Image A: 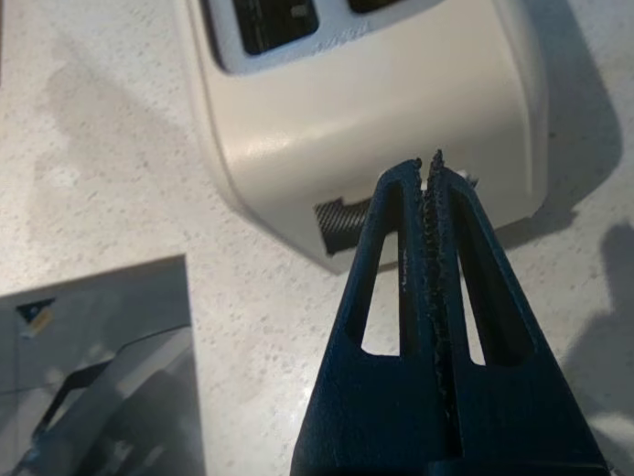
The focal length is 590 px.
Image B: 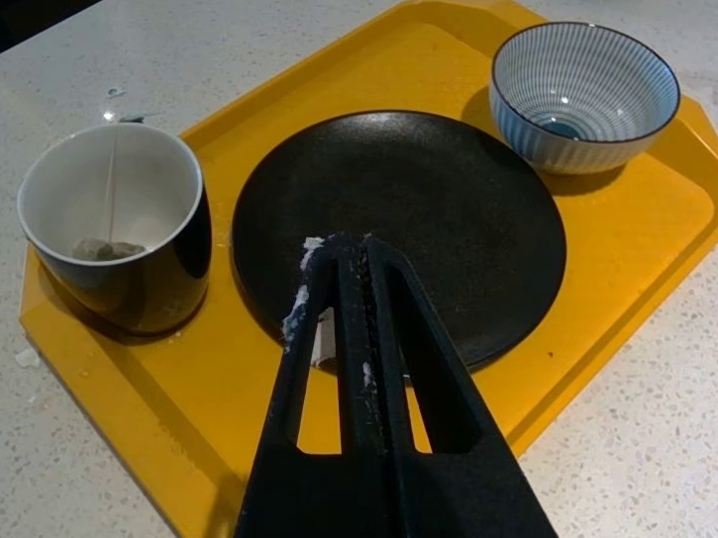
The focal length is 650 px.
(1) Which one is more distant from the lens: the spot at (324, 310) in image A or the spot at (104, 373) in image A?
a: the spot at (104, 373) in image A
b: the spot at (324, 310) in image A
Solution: a
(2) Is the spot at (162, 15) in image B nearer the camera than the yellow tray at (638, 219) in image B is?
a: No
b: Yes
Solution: a
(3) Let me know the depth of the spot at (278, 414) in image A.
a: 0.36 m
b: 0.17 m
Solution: a
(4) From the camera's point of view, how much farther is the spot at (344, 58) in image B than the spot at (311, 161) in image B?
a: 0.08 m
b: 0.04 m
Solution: a
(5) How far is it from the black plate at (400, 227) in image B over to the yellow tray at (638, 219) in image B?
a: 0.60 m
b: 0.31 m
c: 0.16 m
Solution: c
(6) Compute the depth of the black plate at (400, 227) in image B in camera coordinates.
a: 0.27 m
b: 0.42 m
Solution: b
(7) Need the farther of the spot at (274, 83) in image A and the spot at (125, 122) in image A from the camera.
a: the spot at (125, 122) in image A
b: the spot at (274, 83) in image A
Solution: a
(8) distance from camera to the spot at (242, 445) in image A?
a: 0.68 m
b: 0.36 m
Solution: b
